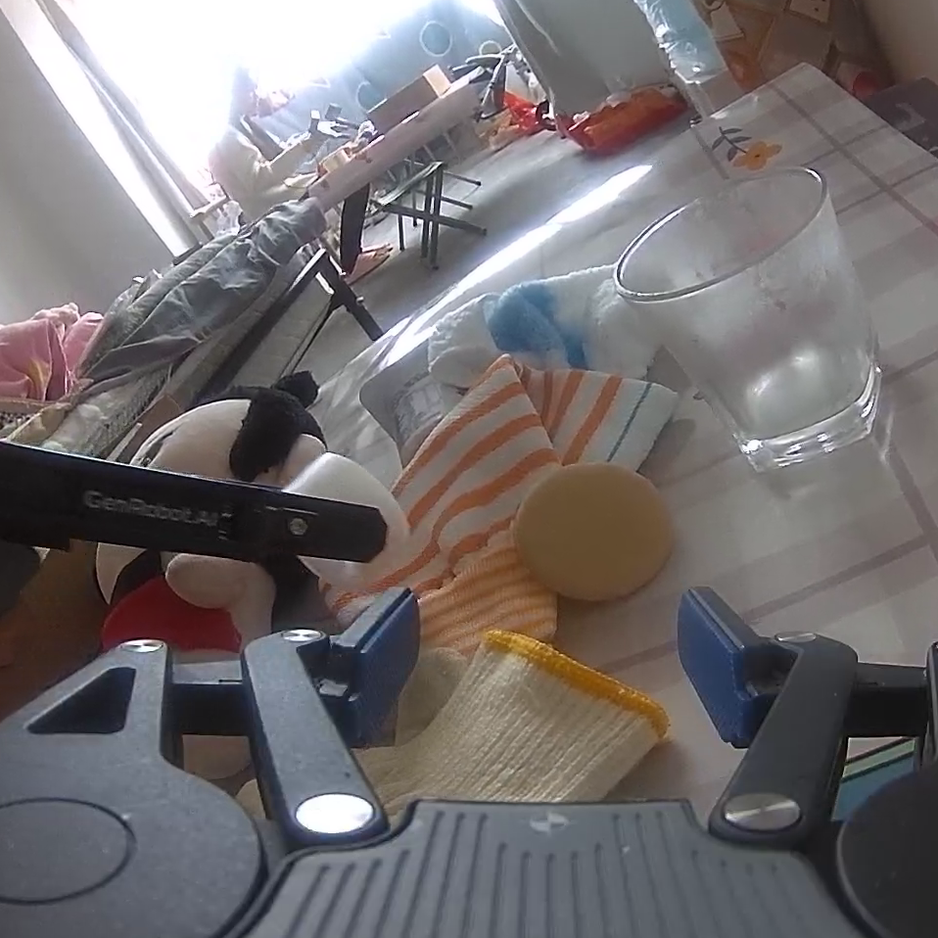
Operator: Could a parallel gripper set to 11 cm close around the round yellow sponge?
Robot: yes
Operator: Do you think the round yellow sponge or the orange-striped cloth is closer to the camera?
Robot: the round yellow sponge
